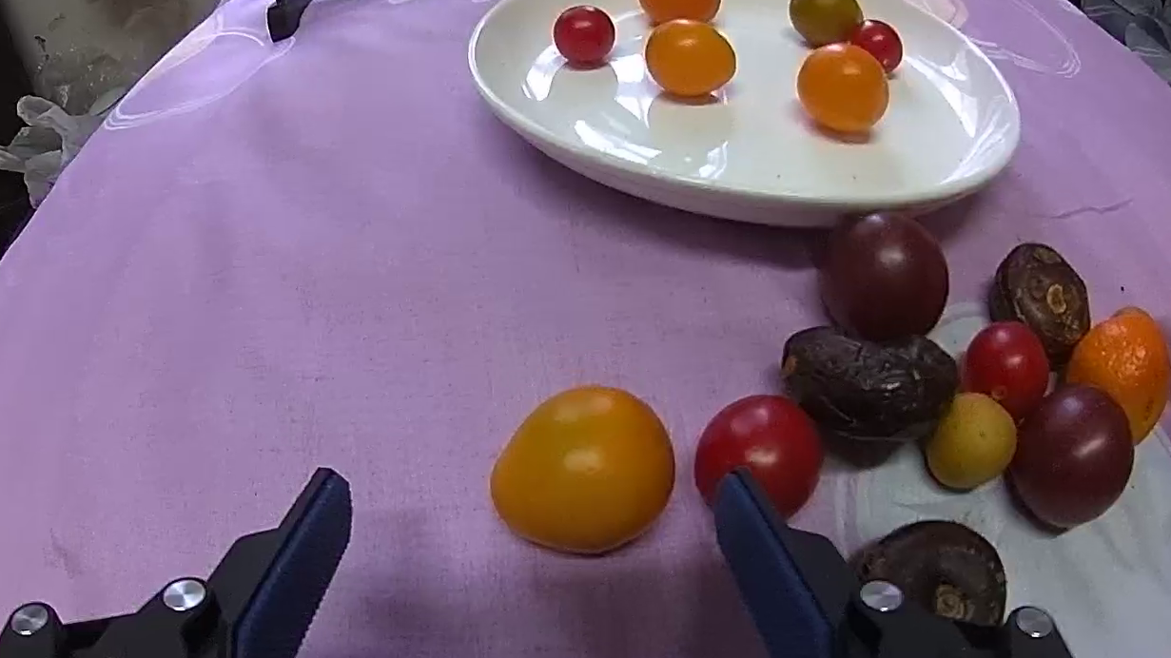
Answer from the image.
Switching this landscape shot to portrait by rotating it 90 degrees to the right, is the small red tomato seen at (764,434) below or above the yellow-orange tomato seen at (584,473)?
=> below
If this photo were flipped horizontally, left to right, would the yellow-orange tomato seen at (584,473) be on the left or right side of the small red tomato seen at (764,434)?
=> right
